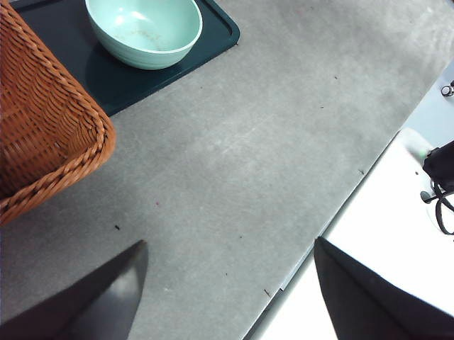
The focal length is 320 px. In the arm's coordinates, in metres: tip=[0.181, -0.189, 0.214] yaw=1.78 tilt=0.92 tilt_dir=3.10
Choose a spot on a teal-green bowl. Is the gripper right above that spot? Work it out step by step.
Teal-green bowl: at (149, 35)
Spot straight below the gripper: (166, 309)
Error right in the image: about -0.054 m
Error up in the image: about 0.309 m
Image right, in the arm's axes = (cos(yaw), sin(yaw)) = (cos(1.78), sin(1.78)) = (-0.208, 0.978)
Image up, in the arm's axes = (-sin(yaw), cos(yaw)) = (-0.978, -0.208)
Move = error right * image right + error up * image up = -0.054 * (-0.208, 0.978) + 0.309 * (-0.978, -0.208) = (-0.291, -0.117) m
Goal = tip + move = (0.181, -0.189) + (-0.291, -0.117) = (-0.110, -0.306) m
Distance to move = sqrt((-0.291)^2 + (-0.117)^2) = 0.314 m
Lined up (within 0.02 m)? 0.314 >= 0.02, so no
